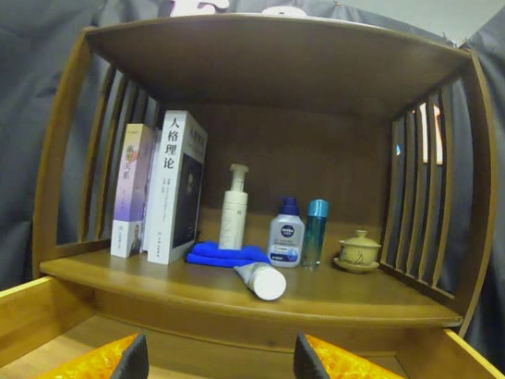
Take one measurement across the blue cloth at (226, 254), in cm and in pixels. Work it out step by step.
Real span ≈ 12.4 cm
Endpoints: (190, 252), (267, 258)
Apparent span = √((267 - 190)² + (258 - 252)²) = 77 px
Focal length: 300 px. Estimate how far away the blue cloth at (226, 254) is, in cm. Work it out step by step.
Distance = focal length · real span / apparent span = 300 · 12.4 / 77 = 48.3 cm
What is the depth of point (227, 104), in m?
0.640
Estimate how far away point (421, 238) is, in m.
0.413
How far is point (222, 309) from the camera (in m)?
0.298
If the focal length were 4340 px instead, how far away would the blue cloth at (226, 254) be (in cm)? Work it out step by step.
Distance = focal length · real span / apparent span = 4340 · 12.4 / 77 = 698.9 cm
